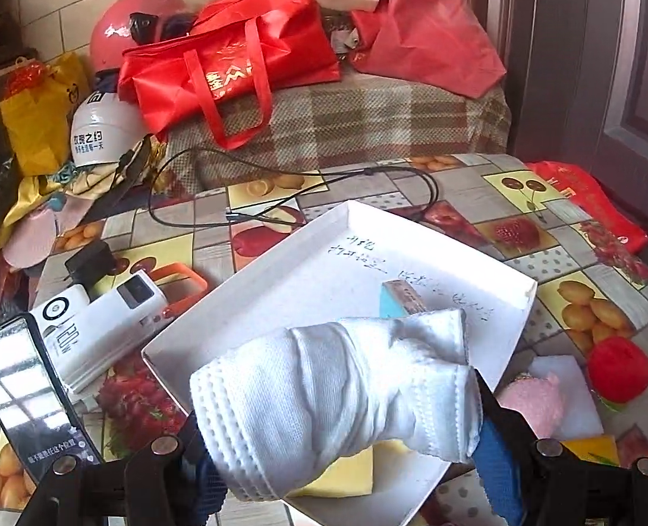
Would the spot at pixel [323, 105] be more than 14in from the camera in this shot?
yep
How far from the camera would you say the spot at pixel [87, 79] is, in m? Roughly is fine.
Around 0.68m.
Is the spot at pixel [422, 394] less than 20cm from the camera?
yep
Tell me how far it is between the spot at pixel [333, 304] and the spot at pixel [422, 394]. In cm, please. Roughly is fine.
29cm
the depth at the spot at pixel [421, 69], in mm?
Estimated at 635mm.
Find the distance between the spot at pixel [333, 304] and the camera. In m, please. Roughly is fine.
About 0.37m from the camera.
